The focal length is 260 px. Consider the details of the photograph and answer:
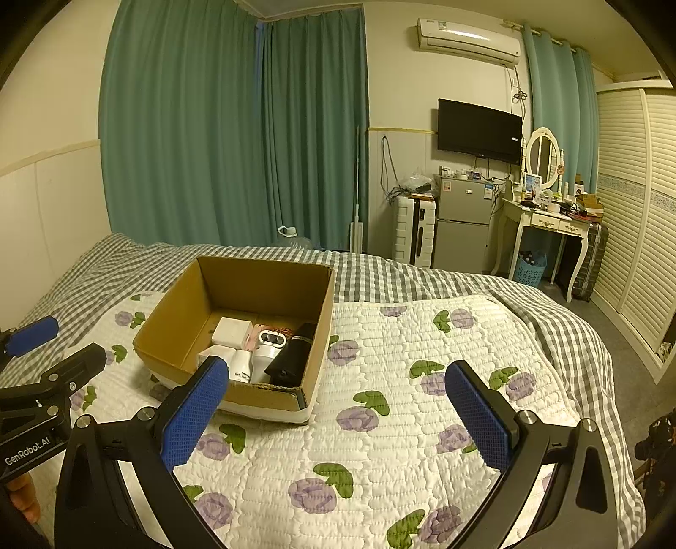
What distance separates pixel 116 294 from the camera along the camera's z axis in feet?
1.38

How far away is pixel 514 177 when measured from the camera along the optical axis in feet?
5.56

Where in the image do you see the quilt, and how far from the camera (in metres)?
[402, 422], 0.270 metres

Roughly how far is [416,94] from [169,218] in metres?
2.01

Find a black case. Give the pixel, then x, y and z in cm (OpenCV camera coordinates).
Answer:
(294,357), at (-4.9, 8.4, 28.4)

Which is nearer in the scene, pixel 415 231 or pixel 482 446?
pixel 482 446

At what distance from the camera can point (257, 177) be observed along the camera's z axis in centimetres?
208.3

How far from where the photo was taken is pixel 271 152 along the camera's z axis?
82.43 inches

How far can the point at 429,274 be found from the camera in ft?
1.79

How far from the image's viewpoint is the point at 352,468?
0.737ft

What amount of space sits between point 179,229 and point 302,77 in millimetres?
1712

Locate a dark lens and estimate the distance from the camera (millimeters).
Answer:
[272,339], 323 millimeters

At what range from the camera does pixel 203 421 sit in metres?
0.08

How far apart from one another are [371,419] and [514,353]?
0.23m

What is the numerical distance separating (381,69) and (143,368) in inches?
94.47

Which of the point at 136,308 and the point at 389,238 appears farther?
the point at 389,238

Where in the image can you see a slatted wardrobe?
[634, 211]

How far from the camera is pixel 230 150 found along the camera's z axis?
1.61 metres

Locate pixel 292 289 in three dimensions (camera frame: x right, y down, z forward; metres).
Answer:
(-0.069, 0.010, 0.387)

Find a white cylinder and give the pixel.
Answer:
[240, 364]

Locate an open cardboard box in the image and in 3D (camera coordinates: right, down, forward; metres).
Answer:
[178, 313], at (-0.234, 0.044, 0.329)

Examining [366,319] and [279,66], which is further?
[279,66]

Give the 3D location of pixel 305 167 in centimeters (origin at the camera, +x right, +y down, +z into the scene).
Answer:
(-28.8, -102.9, 215.3)
